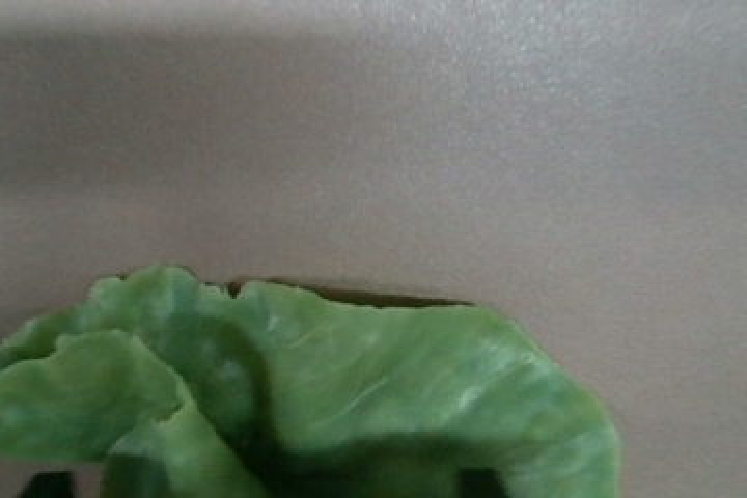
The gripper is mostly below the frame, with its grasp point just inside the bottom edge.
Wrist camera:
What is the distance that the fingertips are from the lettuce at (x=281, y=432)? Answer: roughly 0.023 metres
